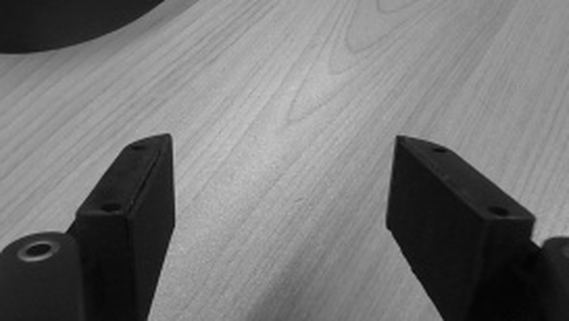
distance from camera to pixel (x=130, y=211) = 72 mm
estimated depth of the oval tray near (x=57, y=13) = 183 mm
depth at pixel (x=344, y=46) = 195 mm
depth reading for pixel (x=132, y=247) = 72 mm
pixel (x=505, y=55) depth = 190 mm
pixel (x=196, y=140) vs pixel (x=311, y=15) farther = pixel (x=311, y=15)
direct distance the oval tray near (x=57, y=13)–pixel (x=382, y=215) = 156 mm
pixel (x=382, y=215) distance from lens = 151 mm
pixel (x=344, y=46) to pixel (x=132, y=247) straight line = 147 mm
